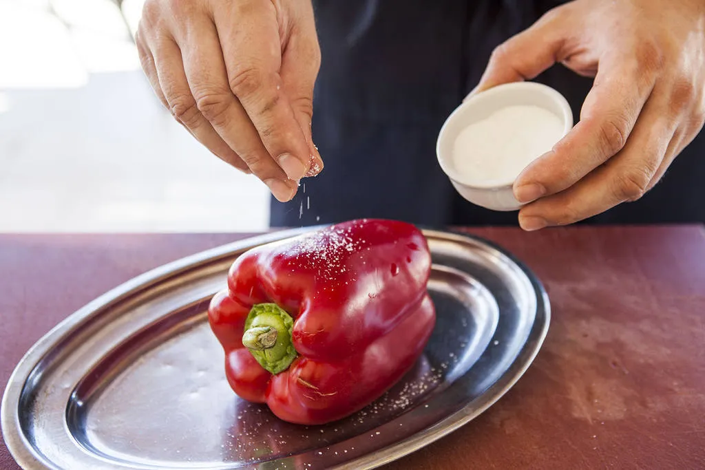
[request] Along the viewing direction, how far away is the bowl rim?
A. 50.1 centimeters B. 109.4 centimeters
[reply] A
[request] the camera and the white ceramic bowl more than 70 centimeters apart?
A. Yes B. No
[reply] B
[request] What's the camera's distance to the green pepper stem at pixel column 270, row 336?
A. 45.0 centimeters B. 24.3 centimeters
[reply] A
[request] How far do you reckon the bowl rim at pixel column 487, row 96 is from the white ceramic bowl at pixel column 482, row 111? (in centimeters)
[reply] 0.8 centimeters.
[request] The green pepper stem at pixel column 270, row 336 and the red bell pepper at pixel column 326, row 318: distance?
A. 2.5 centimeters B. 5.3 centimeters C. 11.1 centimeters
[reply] A
